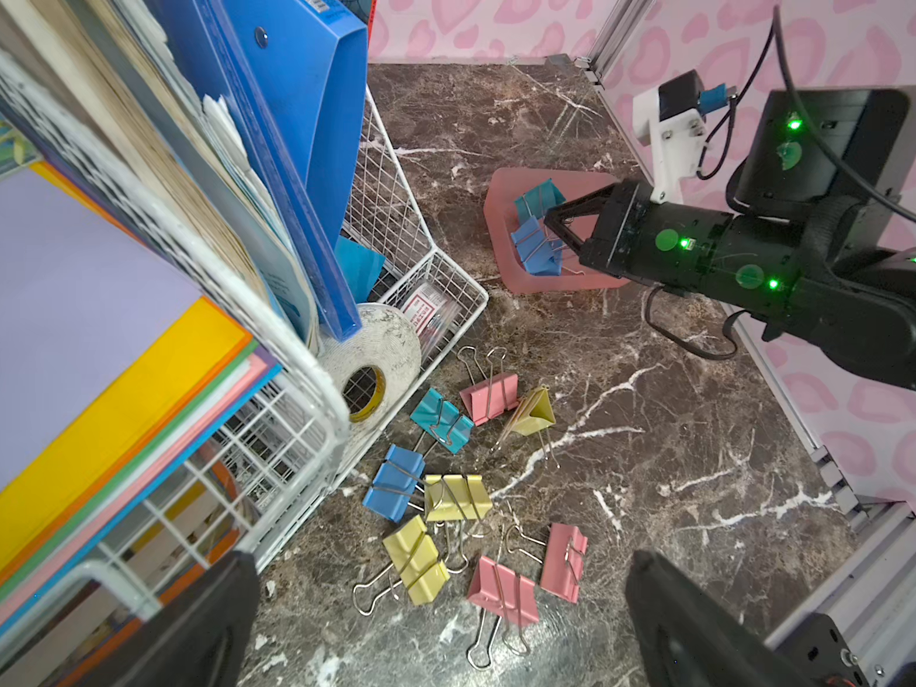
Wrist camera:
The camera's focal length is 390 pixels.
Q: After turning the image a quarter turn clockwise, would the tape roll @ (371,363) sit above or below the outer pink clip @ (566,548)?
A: above
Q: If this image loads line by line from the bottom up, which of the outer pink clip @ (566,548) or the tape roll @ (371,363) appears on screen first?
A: the outer pink clip
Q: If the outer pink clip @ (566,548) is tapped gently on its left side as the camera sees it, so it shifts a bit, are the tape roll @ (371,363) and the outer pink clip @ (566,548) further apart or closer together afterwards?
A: further apart
